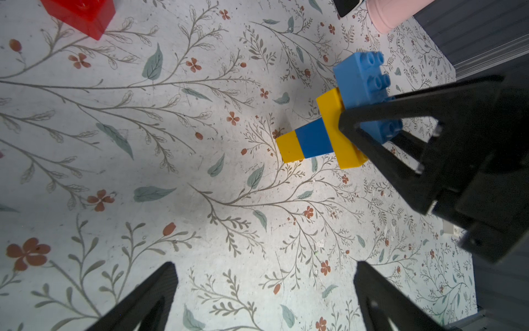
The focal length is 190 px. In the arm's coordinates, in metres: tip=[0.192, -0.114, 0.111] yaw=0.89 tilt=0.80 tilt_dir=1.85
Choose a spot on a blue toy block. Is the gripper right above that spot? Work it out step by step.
Blue toy block: pixel (362, 82)
Where the gripper would land: (211, 236)
Gap right in the picture ≈ 0.058 m
Gap up in the picture ≈ 0.102 m
Picture right, in the arm's axes = (cos(yaw), sin(yaw)) = (cos(0.89), sin(0.89)) = (0.629, 0.777)
Picture up, in the arm's axes = (-sin(yaw), cos(yaw)) = (-0.777, 0.629)
Move = gap right × picture right + gap up × picture up = 0.058 × (0.629, 0.777) + 0.102 × (-0.777, 0.629) = (-0.043, 0.109) m
Target = tip + move = (0.192, -0.114) + (-0.043, 0.109) = (0.149, -0.005) m
Length of the move = √((-0.043)² + 0.109²) = 0.117 m
Lined up (within 0.02 m)? 0.117 ≥ 0.02, so no
